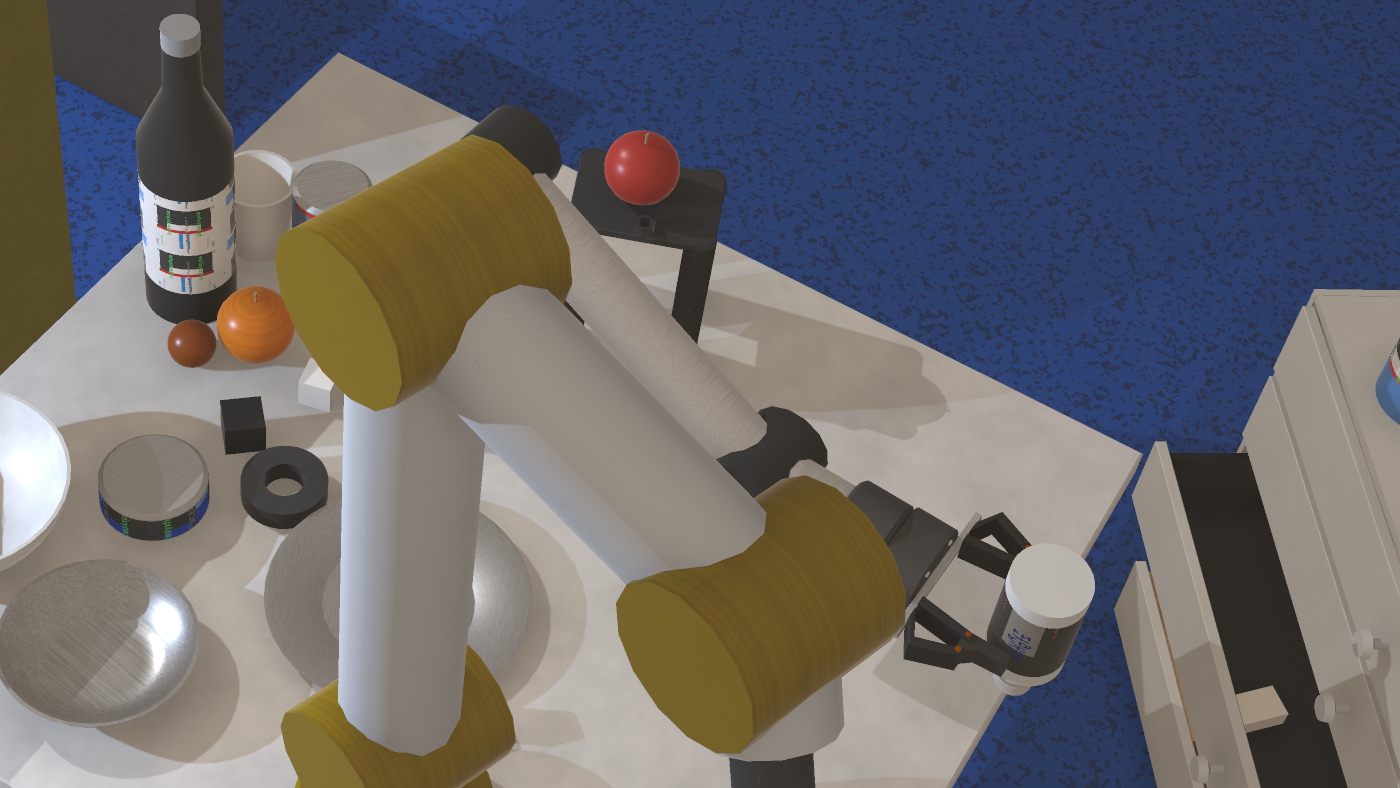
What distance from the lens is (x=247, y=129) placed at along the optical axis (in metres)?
3.128

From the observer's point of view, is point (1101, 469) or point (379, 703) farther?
point (1101, 469)

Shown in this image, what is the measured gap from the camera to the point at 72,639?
1860 mm

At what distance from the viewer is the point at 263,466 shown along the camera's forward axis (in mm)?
1967

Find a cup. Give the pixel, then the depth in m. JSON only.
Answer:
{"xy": [262, 202], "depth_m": 2.139}

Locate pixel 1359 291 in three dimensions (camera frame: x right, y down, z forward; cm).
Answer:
(64.7, -10.1, 242.4)

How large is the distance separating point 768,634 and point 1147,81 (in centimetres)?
224.8

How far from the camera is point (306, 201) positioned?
6.610 feet

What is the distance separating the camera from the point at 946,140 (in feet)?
10.757

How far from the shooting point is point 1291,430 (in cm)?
245.5

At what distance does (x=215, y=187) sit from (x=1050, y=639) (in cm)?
74.7

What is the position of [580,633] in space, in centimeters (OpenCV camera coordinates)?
(-9.3, 18.7, 192.7)

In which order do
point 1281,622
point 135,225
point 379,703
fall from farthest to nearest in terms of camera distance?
point 135,225, point 1281,622, point 379,703

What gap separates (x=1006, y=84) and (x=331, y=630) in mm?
1736

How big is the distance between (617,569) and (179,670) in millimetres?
606

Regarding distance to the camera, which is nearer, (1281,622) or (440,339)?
(440,339)

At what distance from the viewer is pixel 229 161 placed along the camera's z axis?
77.24 inches

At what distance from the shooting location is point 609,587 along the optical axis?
6.425 feet
